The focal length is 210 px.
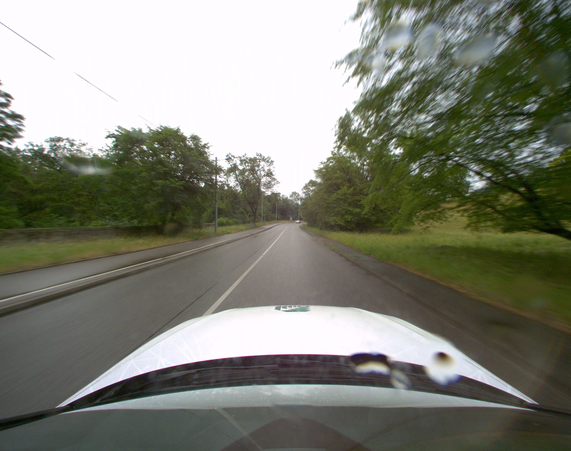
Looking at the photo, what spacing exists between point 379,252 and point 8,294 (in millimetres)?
11154

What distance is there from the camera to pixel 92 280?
560 centimetres

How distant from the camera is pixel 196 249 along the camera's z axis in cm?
1216

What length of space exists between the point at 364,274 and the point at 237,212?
5543 centimetres

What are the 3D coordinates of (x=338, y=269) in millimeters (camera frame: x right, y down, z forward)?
(1653, 1531, 7282)

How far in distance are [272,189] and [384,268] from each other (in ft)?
147

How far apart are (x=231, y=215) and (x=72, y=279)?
56.5 m

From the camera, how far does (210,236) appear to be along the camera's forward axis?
20.8 metres

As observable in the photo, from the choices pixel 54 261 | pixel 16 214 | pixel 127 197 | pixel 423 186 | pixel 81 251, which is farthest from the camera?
pixel 16 214

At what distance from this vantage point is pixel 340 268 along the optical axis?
748 cm

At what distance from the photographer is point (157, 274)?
6774mm

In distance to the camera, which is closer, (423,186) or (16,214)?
(423,186)

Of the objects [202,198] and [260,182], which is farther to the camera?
[260,182]

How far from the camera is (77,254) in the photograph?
27.6 ft

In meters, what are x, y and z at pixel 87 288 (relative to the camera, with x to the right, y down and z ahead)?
(-4.90, 1.55, 5.19)

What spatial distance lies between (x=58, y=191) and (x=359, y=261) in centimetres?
4115

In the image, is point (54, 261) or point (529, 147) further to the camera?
point (54, 261)

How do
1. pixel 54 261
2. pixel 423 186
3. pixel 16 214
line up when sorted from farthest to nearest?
pixel 16 214 > pixel 423 186 > pixel 54 261

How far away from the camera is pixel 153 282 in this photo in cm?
572

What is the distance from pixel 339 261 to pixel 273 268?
3.02m

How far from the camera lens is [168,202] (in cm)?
1701

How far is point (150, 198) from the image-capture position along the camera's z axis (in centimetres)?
1598

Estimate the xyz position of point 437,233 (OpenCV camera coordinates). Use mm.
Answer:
(14466, 906, 20836)
